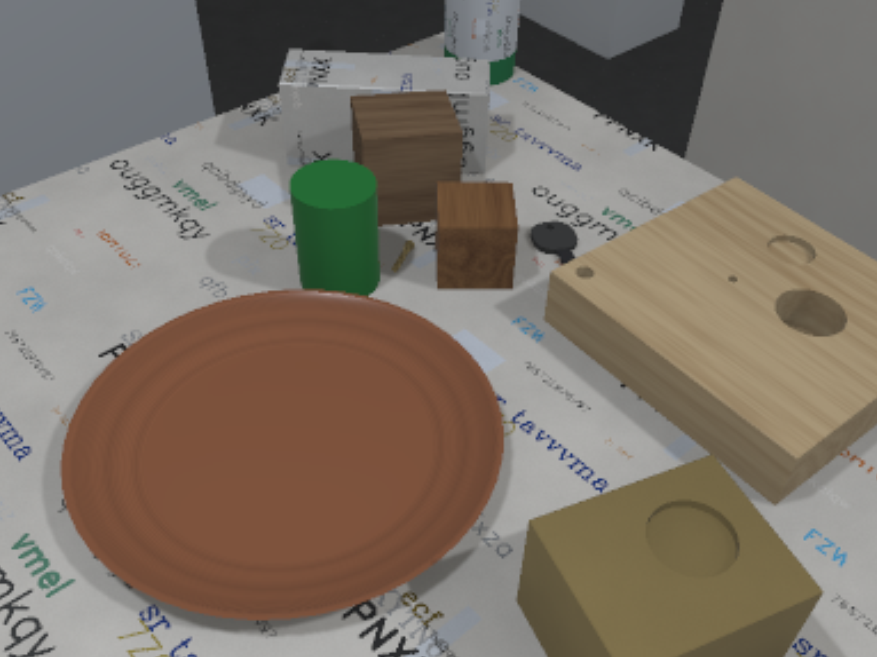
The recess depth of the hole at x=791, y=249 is 0.003 m.
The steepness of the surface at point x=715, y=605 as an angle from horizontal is 0°.
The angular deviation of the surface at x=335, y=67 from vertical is 90°.
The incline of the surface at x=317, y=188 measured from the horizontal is 0°.
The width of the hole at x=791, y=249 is 0.021 m.
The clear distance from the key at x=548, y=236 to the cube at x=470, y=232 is 0.012 m.
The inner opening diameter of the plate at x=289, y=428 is 0.154 m.
